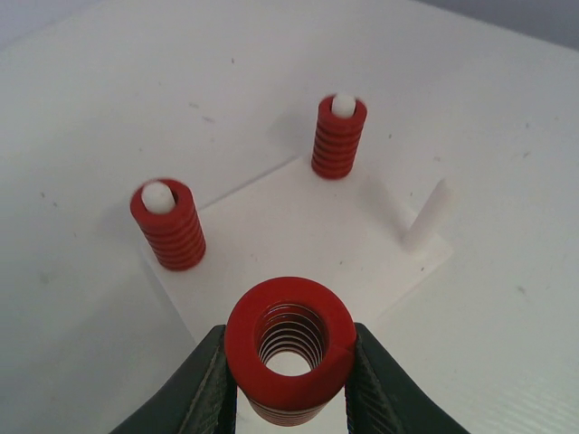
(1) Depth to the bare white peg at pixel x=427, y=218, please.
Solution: roughly 8.6 inches
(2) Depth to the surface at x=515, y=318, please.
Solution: roughly 8.4 inches
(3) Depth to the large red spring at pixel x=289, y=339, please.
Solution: roughly 4.3 inches
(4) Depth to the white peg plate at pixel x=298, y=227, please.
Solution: roughly 9.2 inches
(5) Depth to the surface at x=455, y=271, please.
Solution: roughly 9.0 inches
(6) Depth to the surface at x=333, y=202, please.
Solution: roughly 9.7 inches
